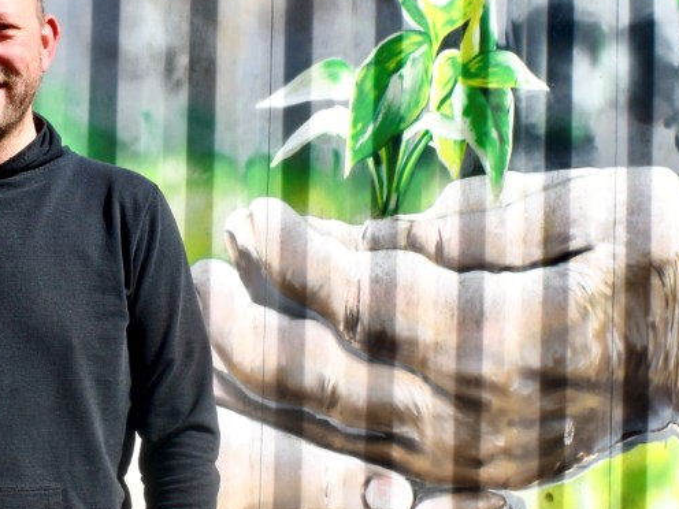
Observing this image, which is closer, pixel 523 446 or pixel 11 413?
pixel 11 413

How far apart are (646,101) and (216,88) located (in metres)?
1.37

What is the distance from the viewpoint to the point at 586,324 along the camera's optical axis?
13.5ft

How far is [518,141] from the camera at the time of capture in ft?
13.4

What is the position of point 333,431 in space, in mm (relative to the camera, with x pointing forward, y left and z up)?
(3801, 16, -481)

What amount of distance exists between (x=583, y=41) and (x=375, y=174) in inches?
31.8

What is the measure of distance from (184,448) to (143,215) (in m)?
0.39

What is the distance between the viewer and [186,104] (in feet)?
12.1

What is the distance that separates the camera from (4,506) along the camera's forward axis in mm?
2155

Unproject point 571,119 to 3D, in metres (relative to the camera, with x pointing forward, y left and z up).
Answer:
(4.14, -0.69, 0.40)

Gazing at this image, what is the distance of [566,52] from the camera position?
4155mm

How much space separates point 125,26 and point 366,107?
0.70 metres

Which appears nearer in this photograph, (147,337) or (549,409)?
(147,337)

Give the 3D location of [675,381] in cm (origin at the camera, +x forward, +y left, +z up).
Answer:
(423, -103, -39)

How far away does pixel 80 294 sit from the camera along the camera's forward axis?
2254mm

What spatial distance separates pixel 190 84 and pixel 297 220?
1.51 feet

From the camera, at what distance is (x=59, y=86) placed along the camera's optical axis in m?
3.58

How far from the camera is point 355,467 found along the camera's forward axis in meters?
3.82

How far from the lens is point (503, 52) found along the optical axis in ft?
13.4

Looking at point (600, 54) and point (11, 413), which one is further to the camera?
point (600, 54)

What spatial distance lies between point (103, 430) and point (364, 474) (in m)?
1.67
